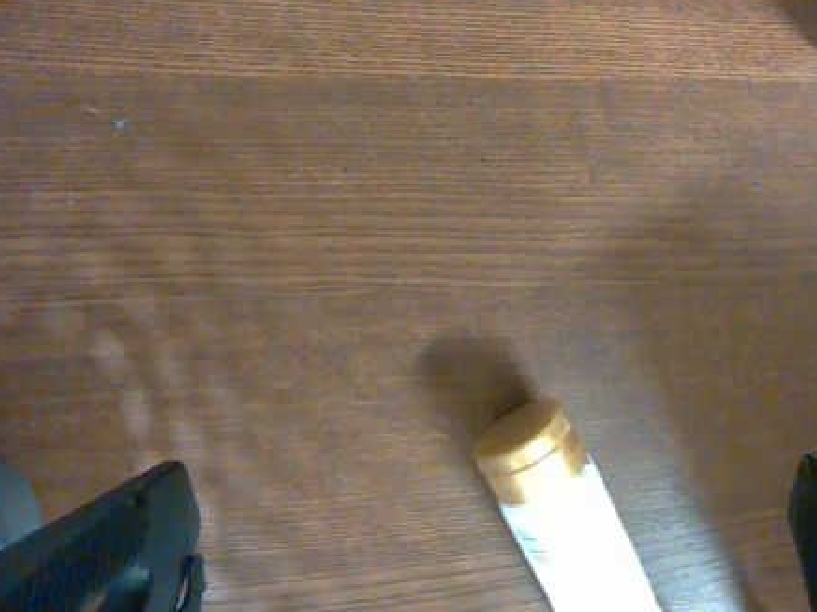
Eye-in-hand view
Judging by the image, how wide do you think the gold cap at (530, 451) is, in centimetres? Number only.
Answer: 4.4
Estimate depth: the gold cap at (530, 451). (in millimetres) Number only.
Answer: 262
